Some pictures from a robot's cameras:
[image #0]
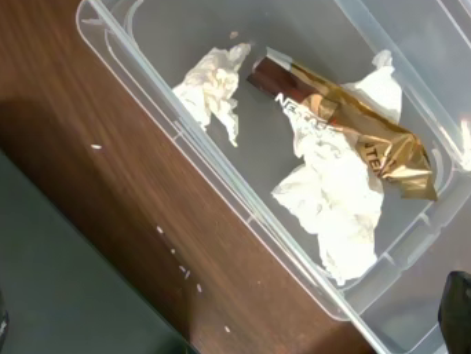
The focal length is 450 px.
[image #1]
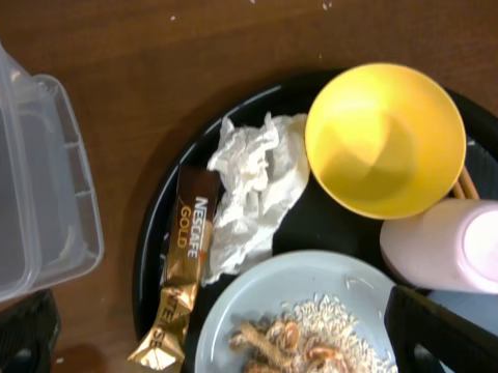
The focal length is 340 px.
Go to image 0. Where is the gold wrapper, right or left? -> Right.
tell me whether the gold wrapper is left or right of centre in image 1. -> Left.
